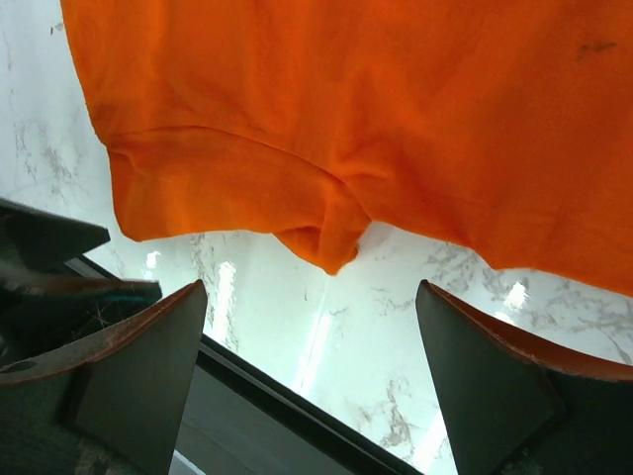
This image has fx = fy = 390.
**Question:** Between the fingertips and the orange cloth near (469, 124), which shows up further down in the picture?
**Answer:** In the picture, the fingertips appear further down.

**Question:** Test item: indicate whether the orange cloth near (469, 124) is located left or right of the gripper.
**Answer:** From what I can see, right.

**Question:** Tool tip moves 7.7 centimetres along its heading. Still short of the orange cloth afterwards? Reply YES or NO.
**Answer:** NO

